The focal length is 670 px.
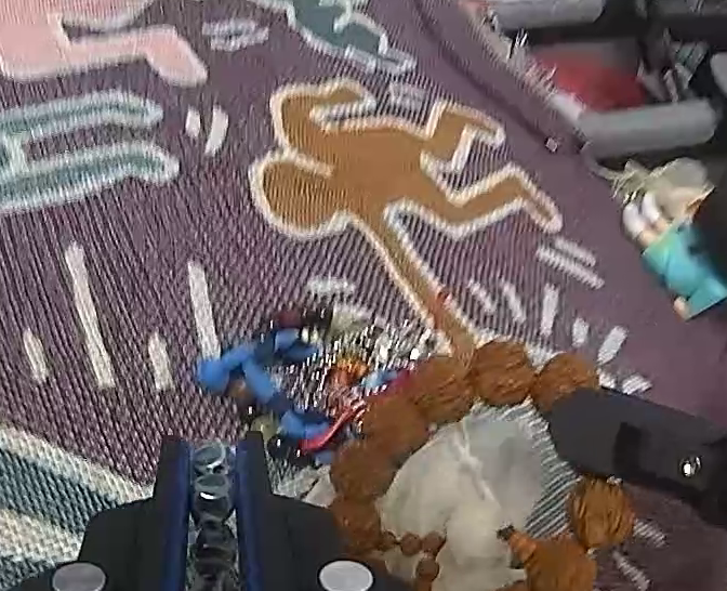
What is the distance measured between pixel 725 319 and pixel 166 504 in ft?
1.239

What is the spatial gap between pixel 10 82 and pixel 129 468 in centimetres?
20.8

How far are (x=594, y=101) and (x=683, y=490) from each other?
43.0 centimetres

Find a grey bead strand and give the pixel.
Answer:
(212,513)

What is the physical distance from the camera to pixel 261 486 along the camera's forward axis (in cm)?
10.4

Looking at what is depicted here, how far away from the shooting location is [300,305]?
255mm

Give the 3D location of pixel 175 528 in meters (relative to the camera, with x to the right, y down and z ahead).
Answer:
(-0.026, 0.034, 0.090)

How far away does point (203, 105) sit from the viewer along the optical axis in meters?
0.316

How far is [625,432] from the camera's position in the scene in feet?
0.482

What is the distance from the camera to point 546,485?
15.5cm

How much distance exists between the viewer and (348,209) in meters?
0.302

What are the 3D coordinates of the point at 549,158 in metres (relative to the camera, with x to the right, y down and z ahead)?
(0.120, -0.084, 0.406)

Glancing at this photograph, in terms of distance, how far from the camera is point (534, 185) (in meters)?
0.378

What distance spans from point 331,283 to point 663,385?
0.178 metres

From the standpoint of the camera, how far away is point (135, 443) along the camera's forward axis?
0.640ft

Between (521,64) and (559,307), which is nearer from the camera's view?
(559,307)

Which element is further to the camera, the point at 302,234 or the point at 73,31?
the point at 73,31

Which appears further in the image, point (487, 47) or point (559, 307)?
point (487, 47)
